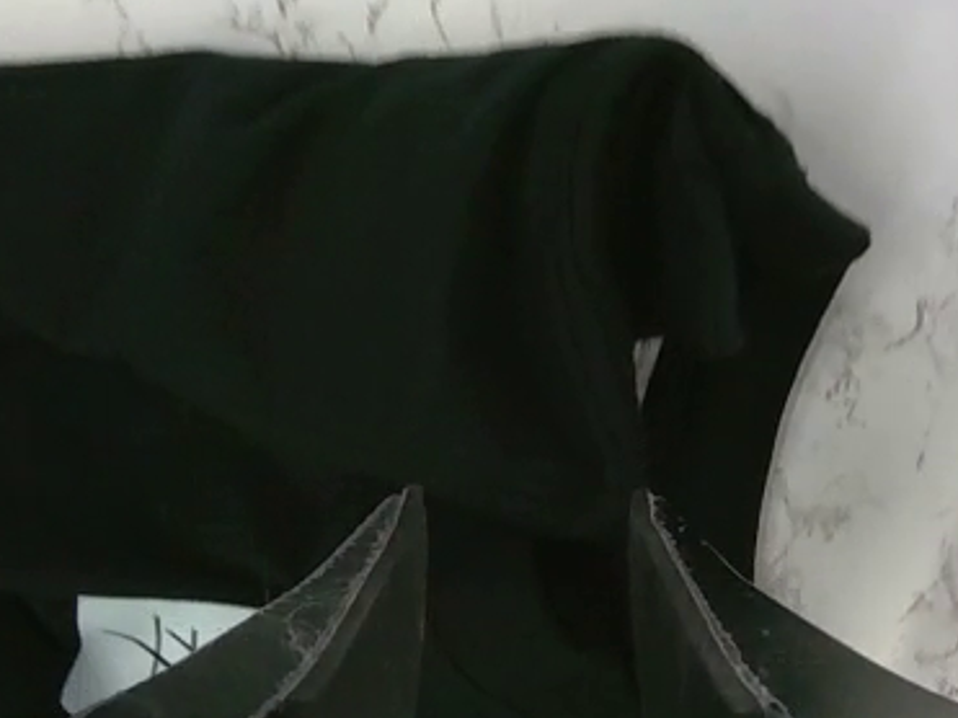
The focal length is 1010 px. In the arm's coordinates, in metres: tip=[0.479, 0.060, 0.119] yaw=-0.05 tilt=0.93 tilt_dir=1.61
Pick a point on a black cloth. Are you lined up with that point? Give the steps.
Black cloth: pixel (114, 329)
Where the gripper would land if it went straight down: (552, 510)
Gap right in the image ≈ -0.098 m
Gap up in the image ≈ 0.038 m
Image right, in the arm's axes = (cos(yaw), sin(yaw)) = (cos(-0.05), sin(-0.05)) = (0.999, -0.050)
Image up, in the arm's axes = (-sin(yaw), cos(yaw)) = (0.050, 0.999)
Move = gap right × image right + gap up × image up = -0.098 × (0.999, -0.050) + 0.038 × (0.050, 0.999) = (-0.096, 0.043) m
New position = tip + move = (0.479, 0.060) + (-0.096, 0.043) = (0.383, 0.103) m
Length of the move = √((-0.096)² + 0.043²) = 0.105 m
Lined up (within 0.02 m)? 0.105 ≥ 0.02, so no
